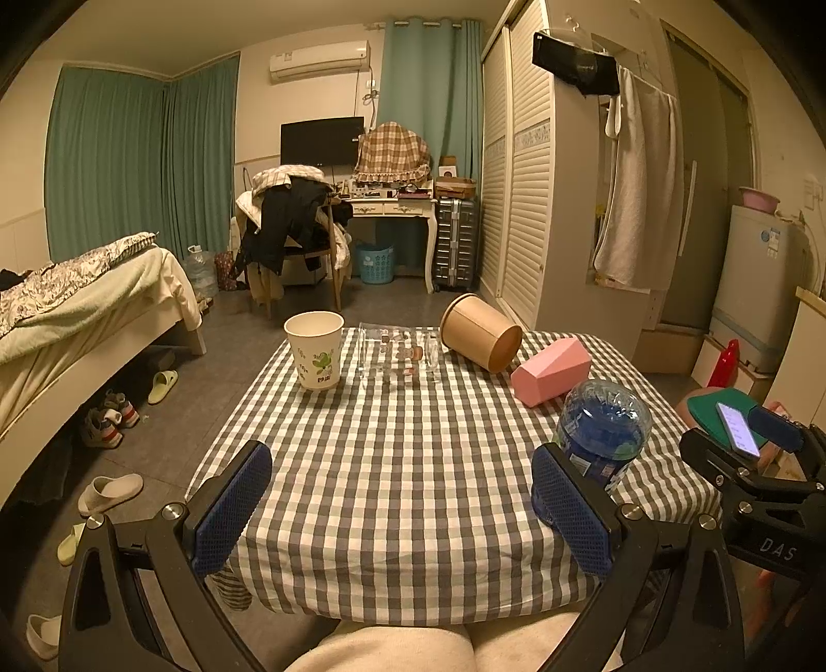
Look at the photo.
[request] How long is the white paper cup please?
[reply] 3.9 in
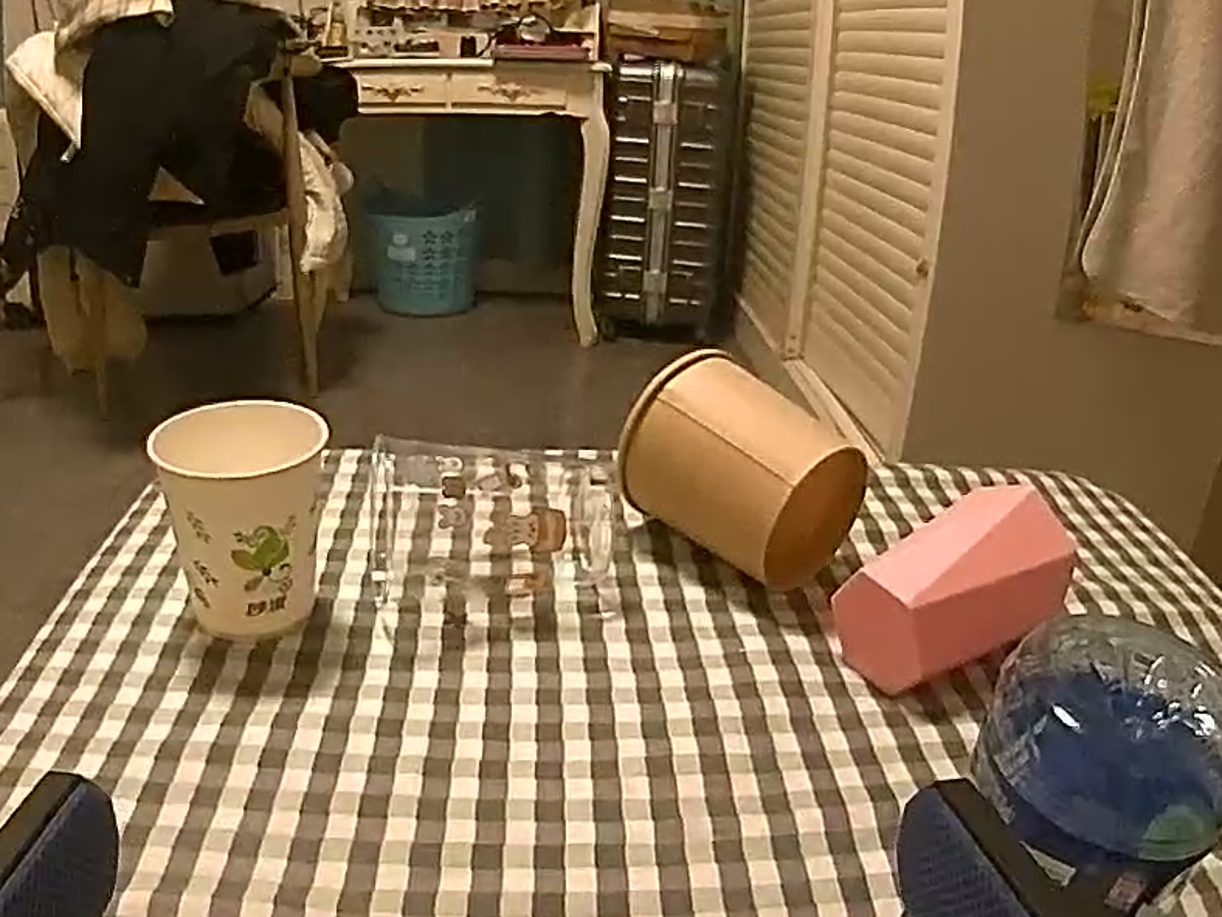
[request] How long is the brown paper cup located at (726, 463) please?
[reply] 4.4 in
